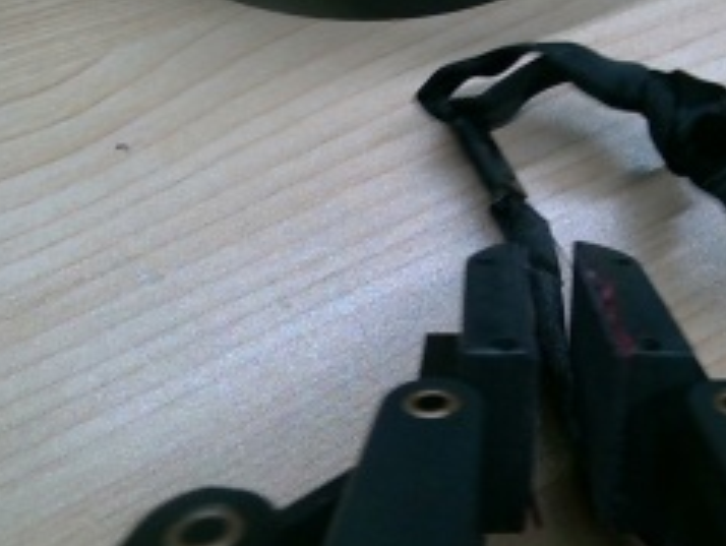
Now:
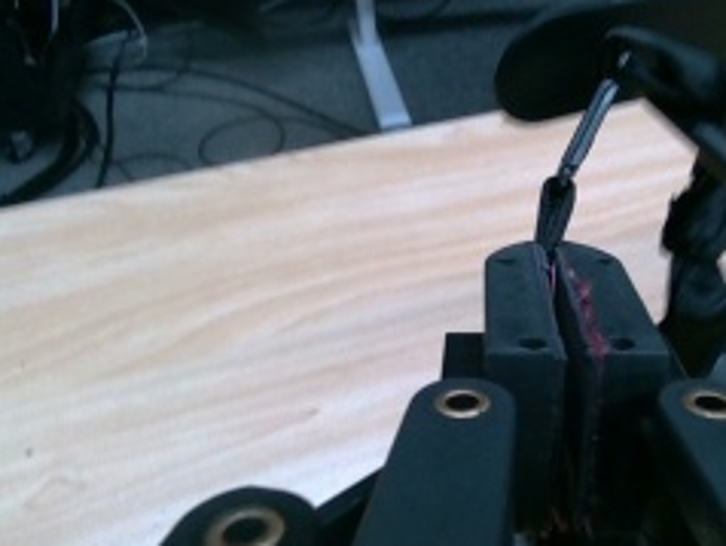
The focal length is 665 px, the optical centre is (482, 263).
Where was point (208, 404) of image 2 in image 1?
out of view
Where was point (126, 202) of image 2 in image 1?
out of view
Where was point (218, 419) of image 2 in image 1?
out of view
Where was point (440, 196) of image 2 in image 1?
out of view
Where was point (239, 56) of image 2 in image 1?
out of view
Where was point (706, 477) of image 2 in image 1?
on the gripper
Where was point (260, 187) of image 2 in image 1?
out of view
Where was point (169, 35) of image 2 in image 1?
out of view
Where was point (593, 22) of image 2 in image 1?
moved
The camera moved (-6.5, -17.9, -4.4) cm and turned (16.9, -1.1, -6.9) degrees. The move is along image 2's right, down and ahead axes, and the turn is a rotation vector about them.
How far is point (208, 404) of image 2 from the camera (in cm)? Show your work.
Same point in image 1: out of view, so can't triangulate
Depth: about 28.3 cm
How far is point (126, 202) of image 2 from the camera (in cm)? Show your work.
Same point in image 1: out of view, so can't triangulate
Depth: about 36.1 cm
